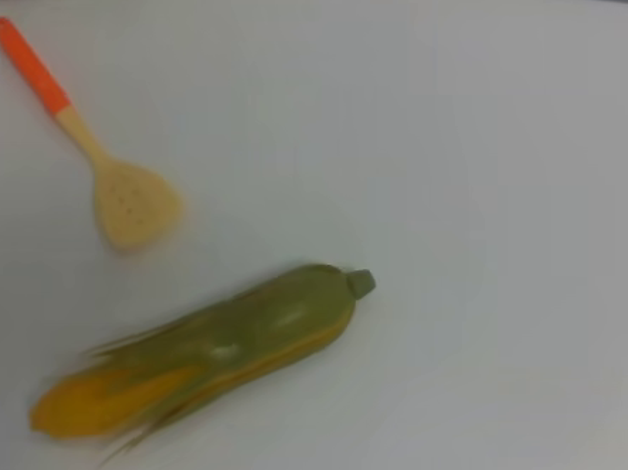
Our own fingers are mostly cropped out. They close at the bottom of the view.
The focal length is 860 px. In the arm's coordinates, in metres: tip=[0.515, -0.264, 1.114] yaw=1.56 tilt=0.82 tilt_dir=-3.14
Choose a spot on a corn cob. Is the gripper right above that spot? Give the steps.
Corn cob: pixel (203, 351)
Going straight down, the gripper lands: below the picture
Gap right in the picture ~ -0.059 m
Gap up in the picture ~ 0.122 m
Picture right, in the arm's axes = (cos(yaw), sin(yaw)) = (cos(1.56), sin(1.56)) = (0.011, 1.000)
Picture up, in the arm's axes = (-sin(yaw), cos(yaw)) = (-1.000, 0.011)
Move = gap right * picture right + gap up * picture up = -0.059 * (0.011, 1.000) + 0.122 * (-1.000, 0.011) = (-0.123, -0.058) m
New position = tip + move = (0.515, -0.264) + (-0.123, -0.058) = (0.392, -0.322) m
Length of the move = sqrt((-0.123)**2 + (-0.058)**2) = 0.136 m
Lined up (within 0.02 m)? 0.136 >= 0.02, so no
